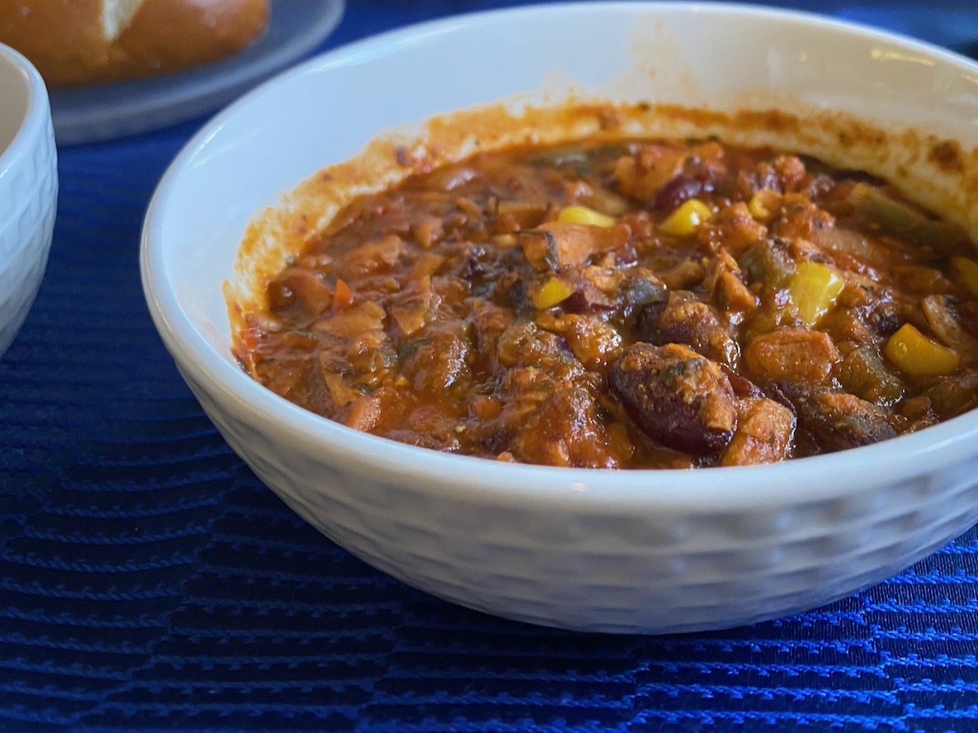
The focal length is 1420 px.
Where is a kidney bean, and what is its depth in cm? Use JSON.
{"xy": [676, 398], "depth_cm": 19.8}
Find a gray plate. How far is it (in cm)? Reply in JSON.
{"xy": [212, 82], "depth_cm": 32.9}
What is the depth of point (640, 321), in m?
0.23
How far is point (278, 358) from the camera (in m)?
0.23
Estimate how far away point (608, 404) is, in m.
0.21
